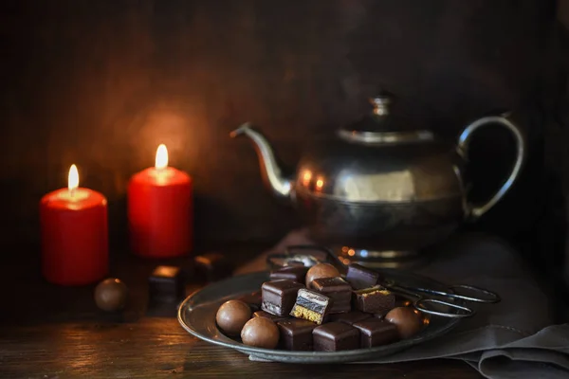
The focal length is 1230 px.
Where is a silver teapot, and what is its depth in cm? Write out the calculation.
Pixel: (381, 184)
Edges: (273, 189), (515, 178)
Span in pixels = sqrt((515 - 273)^2 + (189 - 178)^2) = 242 px
Physical span: about 18.9 cm
Distance = focal length * physical span / span in pixels = 1230 * 18.9 / 242 = 96.1 cm
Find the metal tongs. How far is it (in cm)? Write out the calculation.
Pixel: (394, 286)
Edges: (268, 256), (498, 301)
Span in pixels = sqrt((498 - 268)^2 + (301 - 256)^2) = 234 px
Physical span: about 16.8 cm
Distance = focal length * physical span / span in pixels = 1230 * 16.8 / 234 = 88.3 cm
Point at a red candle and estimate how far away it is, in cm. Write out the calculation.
Pixel: (74, 234)
Edges: (72, 165), (75, 284)
Span in pixels = sqrt((75 - 72)^2 + (284 - 165)^2) = 119 px
Physical span: about 9.4 cm
Distance = focal length * physical span / span in pixels = 1230 * 9.4 / 119 = 97.2 cm
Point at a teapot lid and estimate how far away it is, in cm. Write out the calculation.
Pixel: (382, 126)
Edges: (339, 129), (432, 134)
Span in pixels = sqrt((432 - 339)^2 + (134 - 129)^2) = 93 px
Physical span: about 7.3 cm
Distance = focal length * physical span / span in pixels = 1230 * 7.3 / 93 = 96.5 cm
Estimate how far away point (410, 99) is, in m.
1.07
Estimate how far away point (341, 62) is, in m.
1.07
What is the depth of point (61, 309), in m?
0.91
